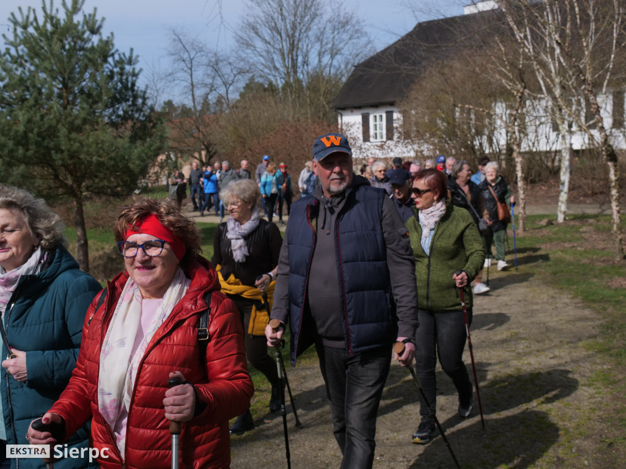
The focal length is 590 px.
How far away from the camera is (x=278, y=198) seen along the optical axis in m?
18.5

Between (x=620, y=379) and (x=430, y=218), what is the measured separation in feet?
8.67

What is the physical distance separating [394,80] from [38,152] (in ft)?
91.2

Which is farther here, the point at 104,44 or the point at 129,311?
the point at 104,44

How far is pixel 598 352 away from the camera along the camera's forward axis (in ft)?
21.2

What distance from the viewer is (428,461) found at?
4.33 metres

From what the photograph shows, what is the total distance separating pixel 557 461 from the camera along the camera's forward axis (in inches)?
166

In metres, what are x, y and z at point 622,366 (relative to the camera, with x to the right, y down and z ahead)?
(3.17, 1.35, 6.01)

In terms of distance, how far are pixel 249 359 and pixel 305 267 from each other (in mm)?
1821

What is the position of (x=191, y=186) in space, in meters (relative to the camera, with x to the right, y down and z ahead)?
(-5.22, -2.07, 25.19)

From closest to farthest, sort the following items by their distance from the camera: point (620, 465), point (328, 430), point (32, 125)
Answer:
point (620, 465)
point (328, 430)
point (32, 125)

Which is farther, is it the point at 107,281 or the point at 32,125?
the point at 32,125

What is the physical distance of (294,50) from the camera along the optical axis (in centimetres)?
3581

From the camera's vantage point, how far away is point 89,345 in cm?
255

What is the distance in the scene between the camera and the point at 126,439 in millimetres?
2408

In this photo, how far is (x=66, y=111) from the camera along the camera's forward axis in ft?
51.9

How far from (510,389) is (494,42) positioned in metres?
11.2

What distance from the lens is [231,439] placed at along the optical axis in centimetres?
484

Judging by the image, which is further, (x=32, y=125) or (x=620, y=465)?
(x=32, y=125)

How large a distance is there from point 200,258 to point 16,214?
106 cm

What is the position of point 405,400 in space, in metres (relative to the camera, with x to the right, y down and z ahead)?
(0.86, 1.56, 5.48)

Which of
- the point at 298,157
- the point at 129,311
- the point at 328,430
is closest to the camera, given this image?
the point at 129,311

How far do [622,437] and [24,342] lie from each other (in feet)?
13.9
